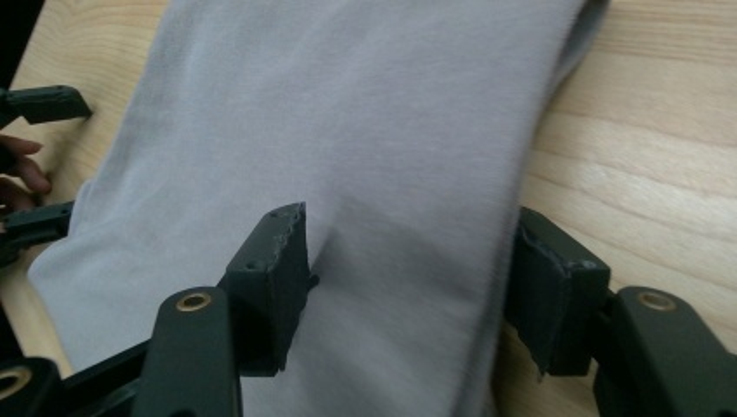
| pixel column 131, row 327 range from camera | 179 mm |
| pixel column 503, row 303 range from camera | 87 mm |
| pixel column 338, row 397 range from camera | 99 mm |
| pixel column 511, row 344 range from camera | 88 mm |
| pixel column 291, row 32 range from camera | 161 mm |
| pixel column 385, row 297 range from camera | 96 mm |
